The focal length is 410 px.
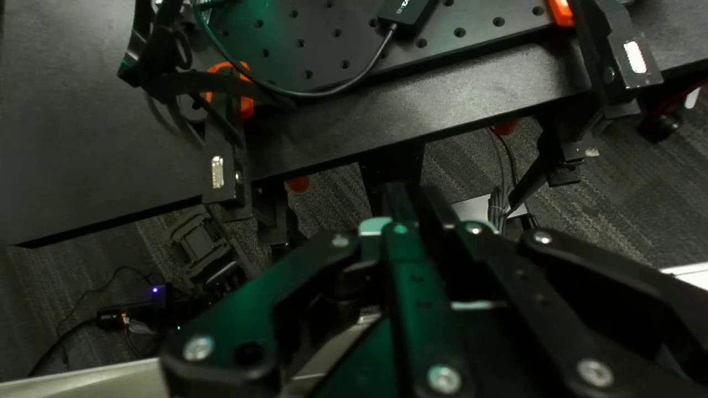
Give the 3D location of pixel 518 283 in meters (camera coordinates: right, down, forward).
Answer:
(0.038, 0.019, 0.094)

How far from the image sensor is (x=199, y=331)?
0.087 metres

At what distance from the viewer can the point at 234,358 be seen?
81 millimetres

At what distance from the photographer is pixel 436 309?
0.084 meters

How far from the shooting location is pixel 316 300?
112 millimetres

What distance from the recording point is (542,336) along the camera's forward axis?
7.7 cm

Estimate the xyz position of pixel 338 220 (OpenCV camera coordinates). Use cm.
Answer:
(-4.3, 6.2, 119.9)

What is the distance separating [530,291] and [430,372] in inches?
1.41

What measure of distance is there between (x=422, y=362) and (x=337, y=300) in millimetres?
50

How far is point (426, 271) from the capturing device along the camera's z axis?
9.6cm

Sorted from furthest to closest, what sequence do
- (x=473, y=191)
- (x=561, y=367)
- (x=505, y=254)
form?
1. (x=473, y=191)
2. (x=505, y=254)
3. (x=561, y=367)

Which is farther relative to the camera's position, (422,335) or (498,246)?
(498,246)

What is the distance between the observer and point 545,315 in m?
0.083

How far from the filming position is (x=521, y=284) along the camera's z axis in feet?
0.308

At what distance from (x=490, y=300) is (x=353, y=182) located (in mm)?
1131

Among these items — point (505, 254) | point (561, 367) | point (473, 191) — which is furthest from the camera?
point (473, 191)

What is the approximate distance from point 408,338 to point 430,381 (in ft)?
0.037

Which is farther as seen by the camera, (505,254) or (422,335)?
(505,254)

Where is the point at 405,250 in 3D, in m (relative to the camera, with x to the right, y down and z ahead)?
(0.014, 0.014, 0.112)

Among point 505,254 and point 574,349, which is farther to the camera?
point 505,254

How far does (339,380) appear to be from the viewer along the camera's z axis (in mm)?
76
